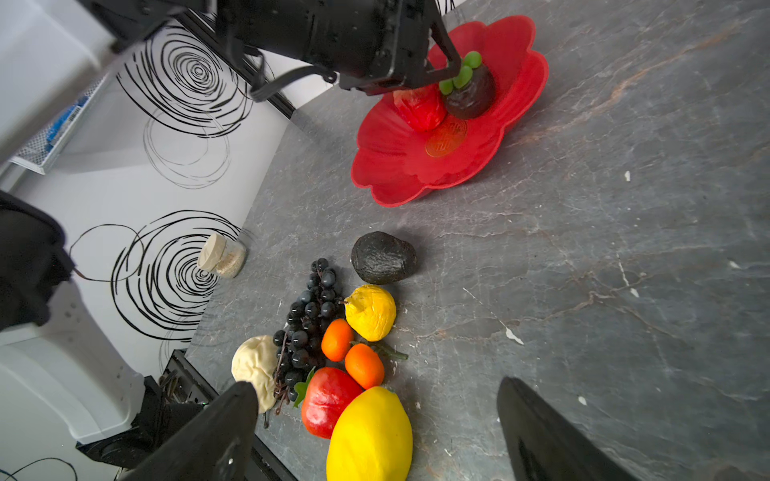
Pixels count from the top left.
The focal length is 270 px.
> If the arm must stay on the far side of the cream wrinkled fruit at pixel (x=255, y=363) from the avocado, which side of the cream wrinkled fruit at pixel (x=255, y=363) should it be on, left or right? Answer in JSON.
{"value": "left"}
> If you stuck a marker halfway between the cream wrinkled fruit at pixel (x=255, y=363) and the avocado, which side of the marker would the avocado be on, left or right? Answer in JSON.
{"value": "right"}
